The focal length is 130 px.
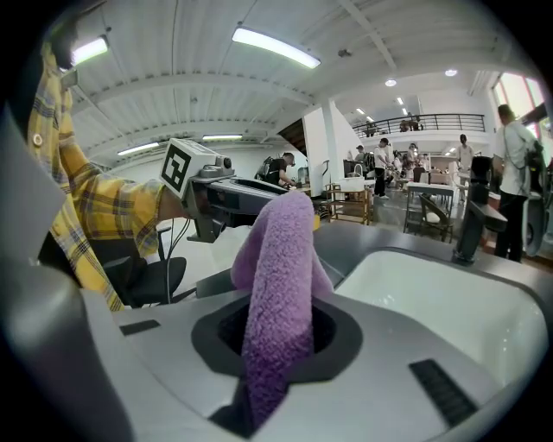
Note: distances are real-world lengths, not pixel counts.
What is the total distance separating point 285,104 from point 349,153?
9.321ft

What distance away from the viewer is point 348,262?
0.238m

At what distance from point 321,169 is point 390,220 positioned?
2.217 metres

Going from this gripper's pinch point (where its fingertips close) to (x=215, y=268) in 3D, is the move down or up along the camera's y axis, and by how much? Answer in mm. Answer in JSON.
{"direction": "down", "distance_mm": 507}

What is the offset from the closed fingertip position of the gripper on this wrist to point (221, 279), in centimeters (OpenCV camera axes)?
(-10.7, 6.2, 12.7)

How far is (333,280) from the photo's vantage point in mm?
199

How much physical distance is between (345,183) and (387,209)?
1.037 meters

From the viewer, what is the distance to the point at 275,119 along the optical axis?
3.444m

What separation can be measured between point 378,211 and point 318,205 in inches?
51.17

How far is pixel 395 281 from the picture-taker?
0.170m

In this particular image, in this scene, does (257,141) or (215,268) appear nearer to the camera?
(215,268)

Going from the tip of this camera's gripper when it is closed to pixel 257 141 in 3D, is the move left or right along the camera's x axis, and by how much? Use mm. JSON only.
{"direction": "left", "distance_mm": 817}

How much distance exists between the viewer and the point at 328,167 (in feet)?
10.264

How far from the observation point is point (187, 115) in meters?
2.166

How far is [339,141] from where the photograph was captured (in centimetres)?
239.6

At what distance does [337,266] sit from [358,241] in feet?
0.398

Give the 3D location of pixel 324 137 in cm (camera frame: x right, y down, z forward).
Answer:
(131.2, -243.6, 331.2)

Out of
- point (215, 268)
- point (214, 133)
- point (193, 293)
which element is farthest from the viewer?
point (214, 133)

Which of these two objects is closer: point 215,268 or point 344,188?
point 215,268

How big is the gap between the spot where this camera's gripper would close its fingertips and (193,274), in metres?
1.628

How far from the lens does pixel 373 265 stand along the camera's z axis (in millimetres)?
220

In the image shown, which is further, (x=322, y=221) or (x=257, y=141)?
(x=257, y=141)

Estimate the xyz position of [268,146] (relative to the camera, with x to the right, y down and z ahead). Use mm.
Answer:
(-447, -3014, 4815)

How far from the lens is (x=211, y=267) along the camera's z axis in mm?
1413

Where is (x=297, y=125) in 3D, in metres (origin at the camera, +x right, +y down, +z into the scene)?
(0.572, -3.002, 3.537)

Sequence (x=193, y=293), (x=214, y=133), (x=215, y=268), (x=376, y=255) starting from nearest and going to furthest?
(x=376, y=255)
(x=193, y=293)
(x=215, y=268)
(x=214, y=133)

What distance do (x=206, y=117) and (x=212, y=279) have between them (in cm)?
402.0
